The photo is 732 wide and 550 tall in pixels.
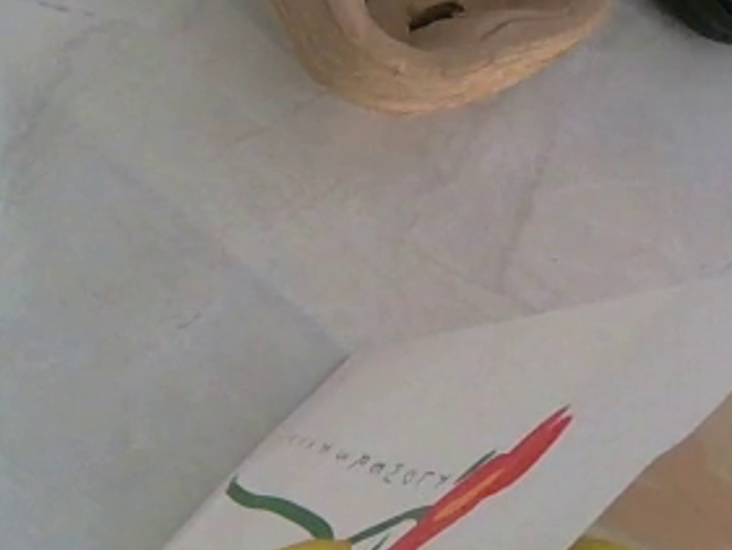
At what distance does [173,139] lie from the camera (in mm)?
351

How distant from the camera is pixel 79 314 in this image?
13.10 inches

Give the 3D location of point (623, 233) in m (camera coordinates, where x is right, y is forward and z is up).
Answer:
(0.102, 0.399, 0.017)

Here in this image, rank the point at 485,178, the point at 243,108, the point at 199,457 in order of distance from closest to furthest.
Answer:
the point at 199,457 < the point at 243,108 < the point at 485,178

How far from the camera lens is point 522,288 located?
381mm

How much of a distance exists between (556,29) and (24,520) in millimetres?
218

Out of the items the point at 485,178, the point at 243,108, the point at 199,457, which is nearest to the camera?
the point at 199,457

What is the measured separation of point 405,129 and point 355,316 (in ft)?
0.240

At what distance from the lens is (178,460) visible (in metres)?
0.334

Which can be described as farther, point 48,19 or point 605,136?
point 605,136

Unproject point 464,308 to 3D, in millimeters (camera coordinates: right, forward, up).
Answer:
(36, 372, -12)

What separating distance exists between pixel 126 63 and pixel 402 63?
110 millimetres

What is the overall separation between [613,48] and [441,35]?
0.415 ft

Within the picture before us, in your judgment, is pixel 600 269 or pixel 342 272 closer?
pixel 342 272

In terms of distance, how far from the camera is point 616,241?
15.64 inches

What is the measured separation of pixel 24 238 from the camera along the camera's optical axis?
332mm

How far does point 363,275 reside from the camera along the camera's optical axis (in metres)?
0.363

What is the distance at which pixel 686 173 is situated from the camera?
41.3 centimetres

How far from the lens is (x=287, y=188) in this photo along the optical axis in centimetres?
36.1

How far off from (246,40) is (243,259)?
0.261ft

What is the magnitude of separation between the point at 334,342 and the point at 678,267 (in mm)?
146

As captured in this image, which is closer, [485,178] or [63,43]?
[63,43]

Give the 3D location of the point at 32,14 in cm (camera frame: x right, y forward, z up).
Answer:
(-11.1, 34.5, 8.7)
